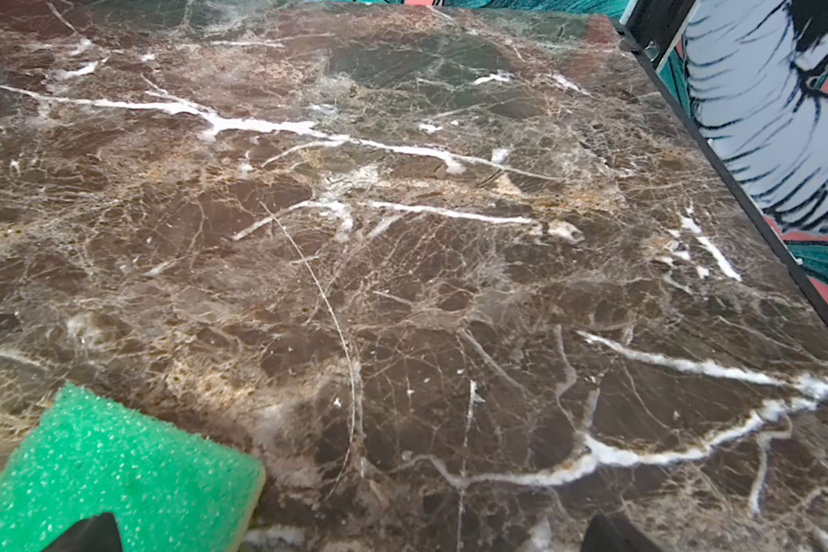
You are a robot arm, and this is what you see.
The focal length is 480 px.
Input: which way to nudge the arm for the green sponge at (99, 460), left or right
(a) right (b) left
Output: b
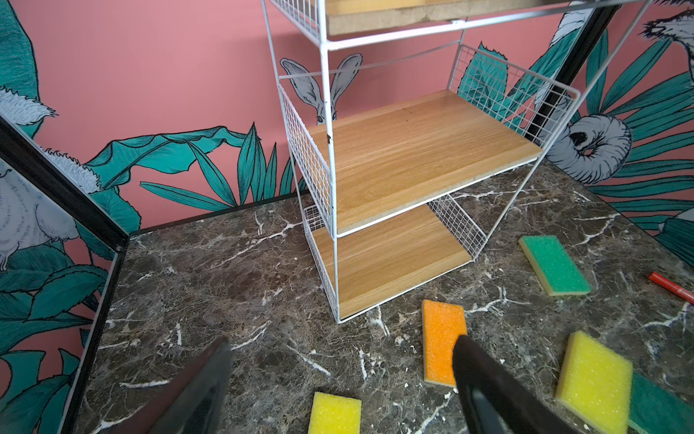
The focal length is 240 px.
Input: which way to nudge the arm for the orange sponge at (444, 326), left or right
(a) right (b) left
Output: a
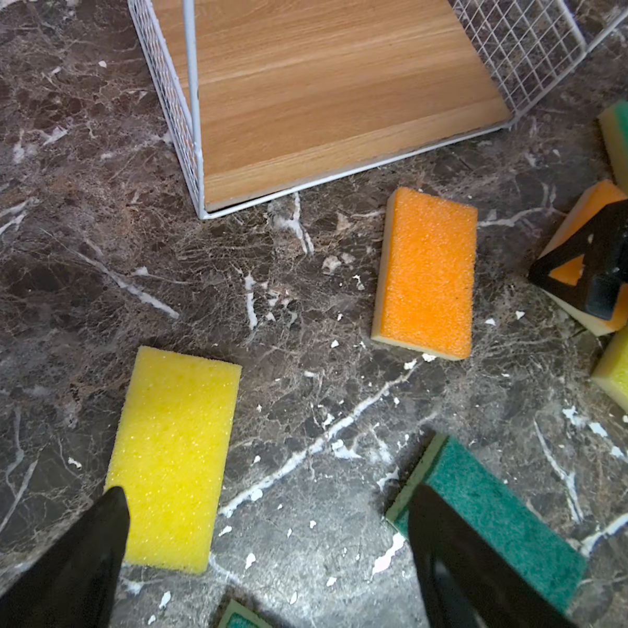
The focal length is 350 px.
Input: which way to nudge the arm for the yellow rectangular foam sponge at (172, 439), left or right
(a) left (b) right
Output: a
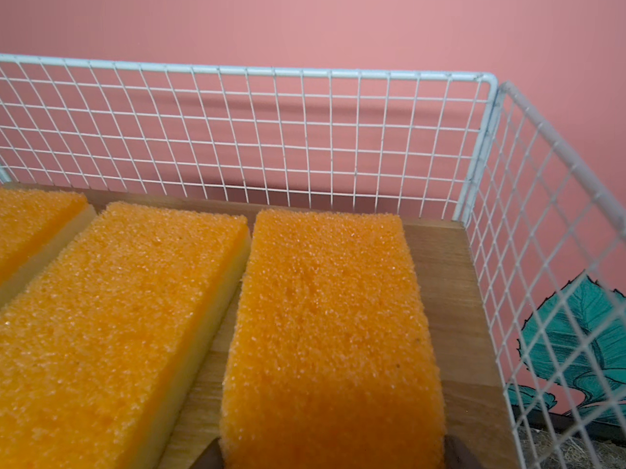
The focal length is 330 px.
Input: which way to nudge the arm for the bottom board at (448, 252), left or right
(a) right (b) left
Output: a
